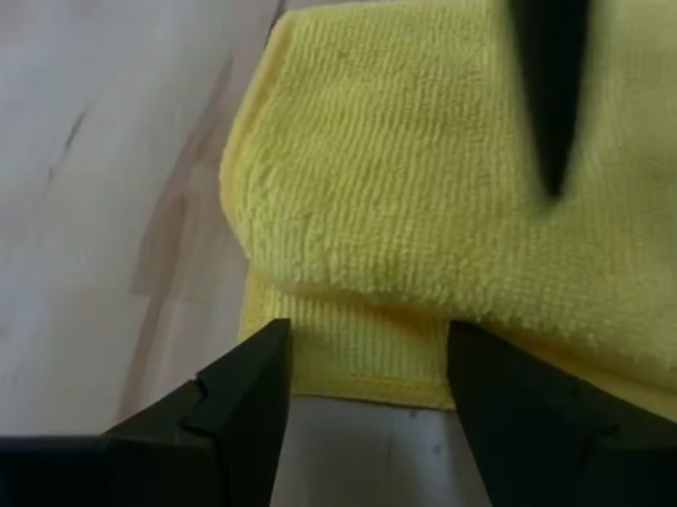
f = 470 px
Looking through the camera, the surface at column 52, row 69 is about 15cm away.
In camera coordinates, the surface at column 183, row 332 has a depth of 11cm.
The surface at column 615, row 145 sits 11cm from the camera.
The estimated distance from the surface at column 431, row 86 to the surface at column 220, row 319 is 7cm.
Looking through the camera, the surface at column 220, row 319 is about 11cm away.
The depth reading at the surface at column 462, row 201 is 10cm.
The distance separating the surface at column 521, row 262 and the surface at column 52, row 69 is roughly 15cm.
